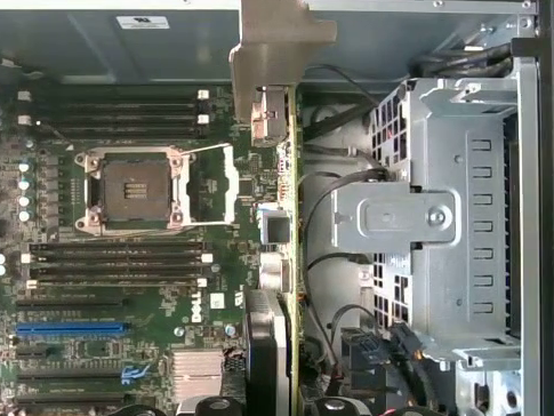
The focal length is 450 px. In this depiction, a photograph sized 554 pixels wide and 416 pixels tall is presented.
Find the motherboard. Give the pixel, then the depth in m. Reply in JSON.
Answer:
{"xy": [113, 242], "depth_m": 0.373}

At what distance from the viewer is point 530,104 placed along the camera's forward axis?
0.854ft

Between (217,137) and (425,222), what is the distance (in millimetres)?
183

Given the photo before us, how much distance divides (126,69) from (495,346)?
0.333 m

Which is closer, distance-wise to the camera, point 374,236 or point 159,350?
point 374,236

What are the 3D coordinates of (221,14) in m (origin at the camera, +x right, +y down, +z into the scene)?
(-0.032, -0.109, 0.259)

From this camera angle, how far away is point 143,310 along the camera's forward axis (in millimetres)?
373

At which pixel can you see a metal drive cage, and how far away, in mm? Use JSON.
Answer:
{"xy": [433, 208], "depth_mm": 320}

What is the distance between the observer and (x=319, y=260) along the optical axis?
39.5 cm

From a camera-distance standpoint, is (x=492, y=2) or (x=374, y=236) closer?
(x=492, y=2)

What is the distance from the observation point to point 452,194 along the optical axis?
323 millimetres

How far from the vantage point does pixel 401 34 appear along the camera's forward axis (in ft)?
0.995

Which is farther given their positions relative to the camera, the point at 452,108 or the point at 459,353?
the point at 452,108

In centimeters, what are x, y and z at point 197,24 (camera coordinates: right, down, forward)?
(-5.0, -11.3, 28.1)

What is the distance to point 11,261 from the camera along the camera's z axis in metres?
0.365

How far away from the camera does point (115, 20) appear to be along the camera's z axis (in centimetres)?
27.3

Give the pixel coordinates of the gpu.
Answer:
(287, 242)

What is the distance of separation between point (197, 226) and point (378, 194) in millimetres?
155

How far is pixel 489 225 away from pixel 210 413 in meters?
0.280

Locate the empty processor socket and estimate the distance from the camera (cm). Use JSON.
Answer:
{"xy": [143, 190], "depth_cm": 37.8}

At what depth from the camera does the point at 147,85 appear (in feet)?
1.259
